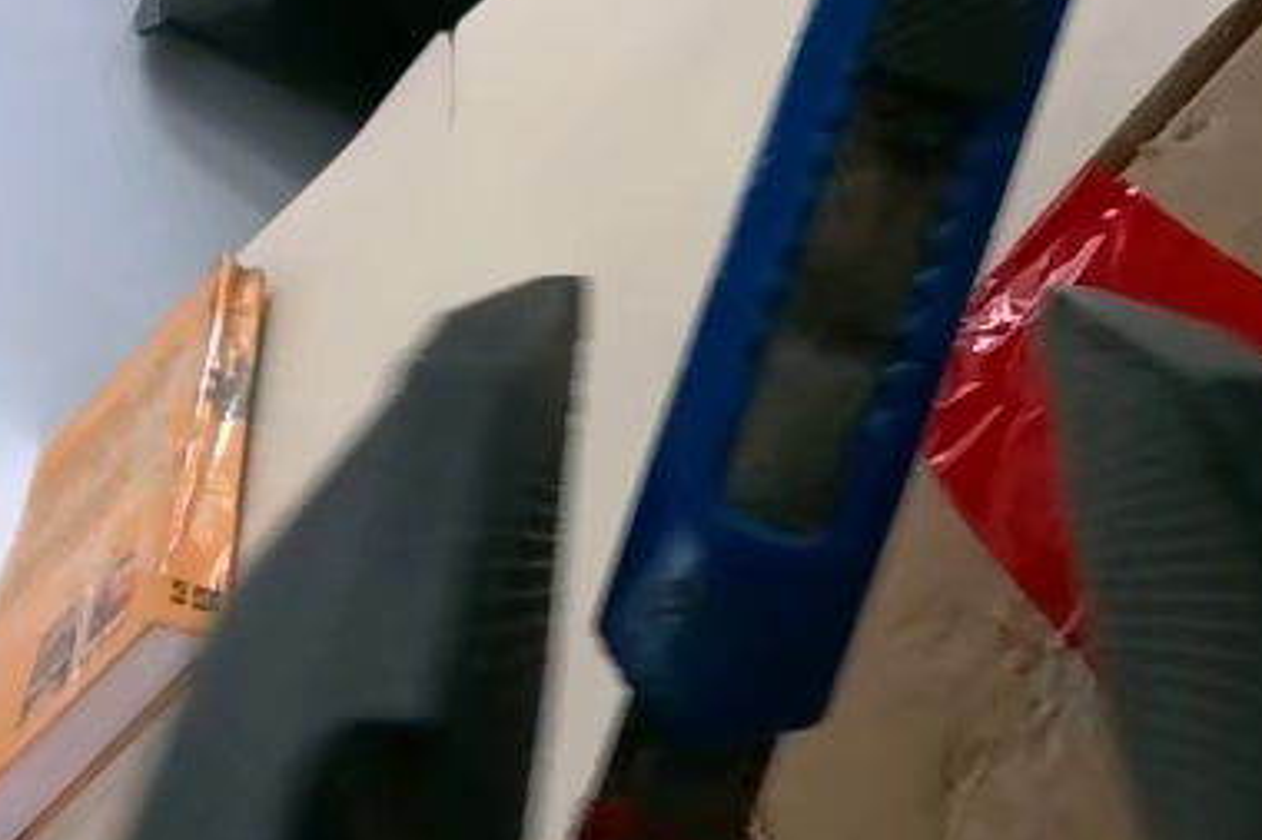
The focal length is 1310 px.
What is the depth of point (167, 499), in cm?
53.0
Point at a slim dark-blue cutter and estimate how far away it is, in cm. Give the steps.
Position in the image: (901, 71)
Opposite edges: (805, 33), (1031, 112)
Apparent size = √((1031 - 805)² + (112 - 33)²) = 239 px
Actual size ≈ 1.7 cm
Distance from the camera = focal length · actual size / apparent size = 1310 · 1.7 / 239 = 9.3 cm
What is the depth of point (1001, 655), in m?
0.162
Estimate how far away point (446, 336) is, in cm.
9.9
